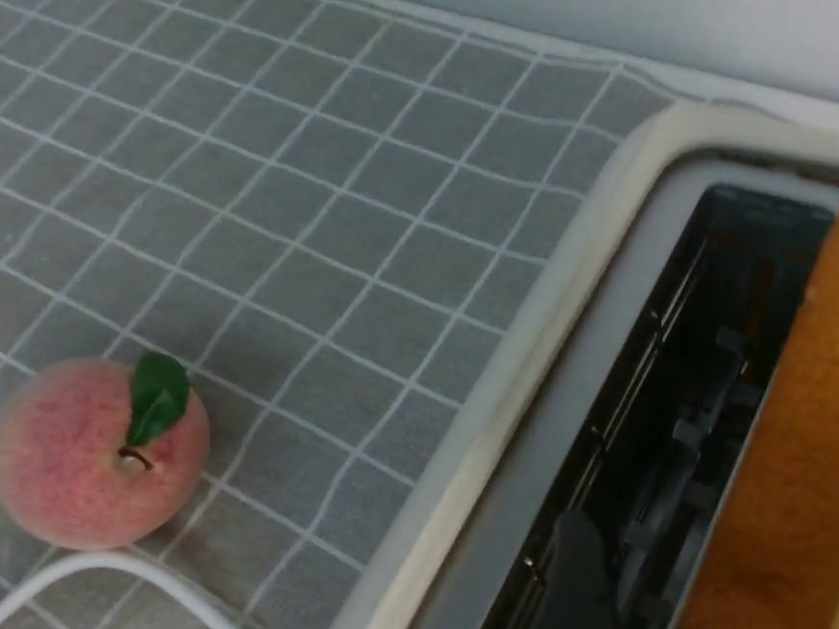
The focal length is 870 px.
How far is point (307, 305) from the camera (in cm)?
41.1
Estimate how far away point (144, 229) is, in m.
0.463
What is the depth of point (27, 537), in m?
0.385
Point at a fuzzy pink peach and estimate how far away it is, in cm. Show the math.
Position in the image: (80, 494)
Edge pixels: (61, 545), (130, 369)
Size in pixels = √((130 - 61)² + (545 - 369)²) = 189 px
Physical size ≈ 7.1 cm
Depth = focal length × physical size / size in pixels = 870 × 7.1 / 189 = 32.7 cm
